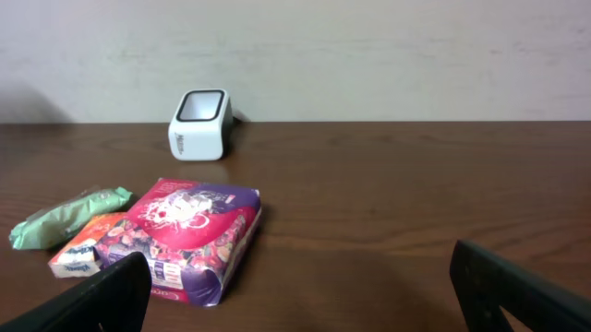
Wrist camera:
How far forward must the end effector still travel before its fingertips come level with the teal packet located at (52,226), in millimeters? Number only. -> 194
Is the tool tip left of the teal packet located at (52,226)? True or false? -> False
